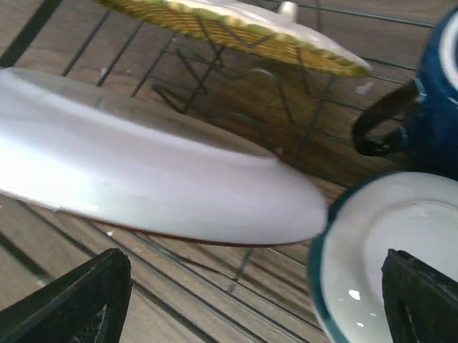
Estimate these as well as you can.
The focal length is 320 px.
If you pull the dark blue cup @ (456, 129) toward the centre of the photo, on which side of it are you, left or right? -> Left
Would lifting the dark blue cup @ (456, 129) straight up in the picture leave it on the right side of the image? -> Yes
